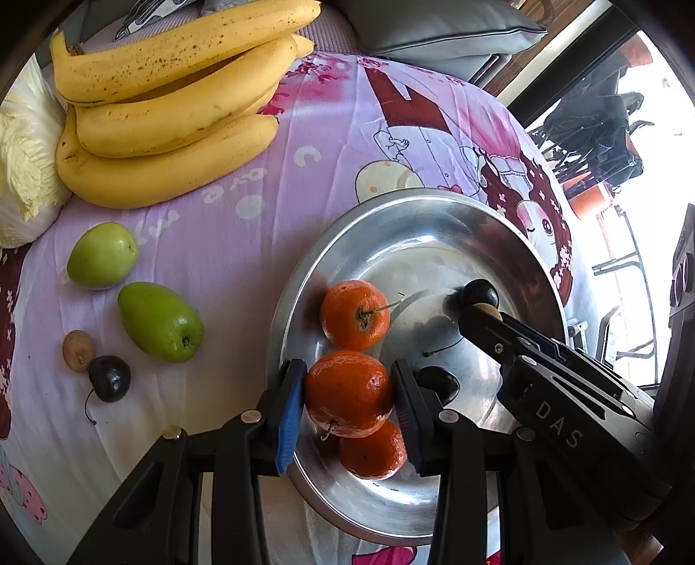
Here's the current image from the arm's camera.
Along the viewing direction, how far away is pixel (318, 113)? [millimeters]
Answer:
186 millimeters
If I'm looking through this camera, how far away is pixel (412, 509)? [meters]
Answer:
0.130 meters
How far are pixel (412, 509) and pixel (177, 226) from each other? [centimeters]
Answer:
23.7 centimeters
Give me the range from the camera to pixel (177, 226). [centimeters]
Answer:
14.0 centimeters
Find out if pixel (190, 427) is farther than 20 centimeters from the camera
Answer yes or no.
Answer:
no
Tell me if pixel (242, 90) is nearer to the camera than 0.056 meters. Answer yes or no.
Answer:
no
